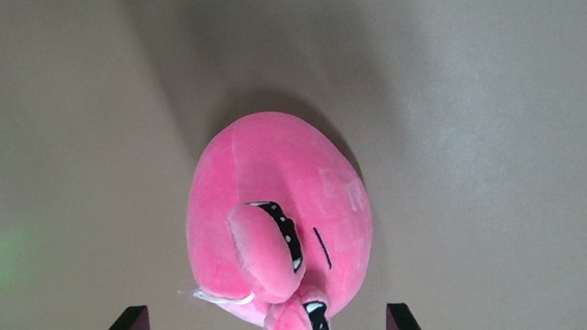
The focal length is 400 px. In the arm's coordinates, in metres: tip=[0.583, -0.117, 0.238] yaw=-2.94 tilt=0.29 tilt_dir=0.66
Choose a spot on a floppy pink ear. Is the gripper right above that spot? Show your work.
Floppy pink ear: pixel (266, 239)
Spot straight below the gripper: (326, 204)
Gap right in the picture: about -0.020 m
Gap up in the picture: about 0.005 m (measured parallel to the ground, though from here the point appears below the landing spot)
Picture right, in the arm's axes = (cos(yaw), sin(yaw)) = (cos(-2.94), sin(-2.94)) = (-0.980, -0.200)
Picture up, in the arm's axes = (-sin(yaw), cos(yaw)) = (0.200, -0.980)
Move = gap right * picture right + gap up * picture up = -0.020 * (-0.980, -0.200) + 0.005 * (0.200, -0.980) = (0.021, -0.001) m
Goal = tip + move = (0.583, -0.117) + (0.021, -0.001) = (0.604, -0.118) m
Length of the move = sqrt(0.021^2 + (-0.001)^2) = 0.021 m
Lined up (within 0.02 m)? 0.021 >= 0.02, so no
